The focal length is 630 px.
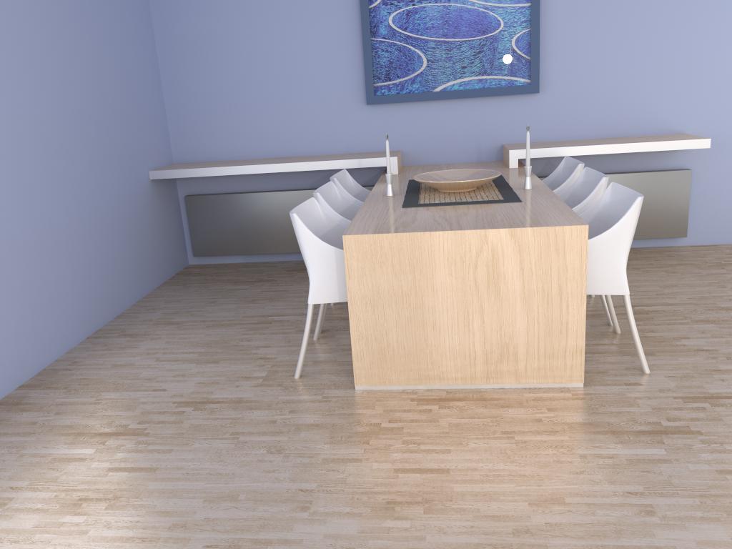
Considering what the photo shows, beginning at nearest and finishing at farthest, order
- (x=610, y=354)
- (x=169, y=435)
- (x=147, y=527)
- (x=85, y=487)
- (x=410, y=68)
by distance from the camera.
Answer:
1. (x=147, y=527)
2. (x=85, y=487)
3. (x=169, y=435)
4. (x=610, y=354)
5. (x=410, y=68)

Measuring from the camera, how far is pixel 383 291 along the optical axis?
2723 mm

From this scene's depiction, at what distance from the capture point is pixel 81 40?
383 centimetres

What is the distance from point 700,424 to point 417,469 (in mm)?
1098

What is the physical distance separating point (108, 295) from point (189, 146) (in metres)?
1.54

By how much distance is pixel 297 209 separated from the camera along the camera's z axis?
3.12 metres

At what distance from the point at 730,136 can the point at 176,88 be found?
163 inches

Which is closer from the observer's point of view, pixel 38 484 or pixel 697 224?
pixel 38 484

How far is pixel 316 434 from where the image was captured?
2517mm

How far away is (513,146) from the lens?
456 cm

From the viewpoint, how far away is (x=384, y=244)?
8.74ft

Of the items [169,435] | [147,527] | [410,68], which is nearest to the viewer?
[147,527]

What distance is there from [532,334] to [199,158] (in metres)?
3.32

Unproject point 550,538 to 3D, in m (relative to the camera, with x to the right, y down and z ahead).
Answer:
(0.54, 0.77, 1.86)

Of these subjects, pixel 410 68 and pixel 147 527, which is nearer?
pixel 147 527

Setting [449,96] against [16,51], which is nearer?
[16,51]

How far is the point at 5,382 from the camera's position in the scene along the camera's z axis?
3068 millimetres

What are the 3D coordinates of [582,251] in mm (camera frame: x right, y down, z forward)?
(883, -92, 2581)

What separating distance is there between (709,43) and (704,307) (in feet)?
6.71

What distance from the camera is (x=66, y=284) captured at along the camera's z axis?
3593 millimetres

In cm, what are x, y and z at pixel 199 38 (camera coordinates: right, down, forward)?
(-126, -178, 478)

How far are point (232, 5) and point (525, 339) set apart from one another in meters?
3.44

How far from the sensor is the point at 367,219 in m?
2.96
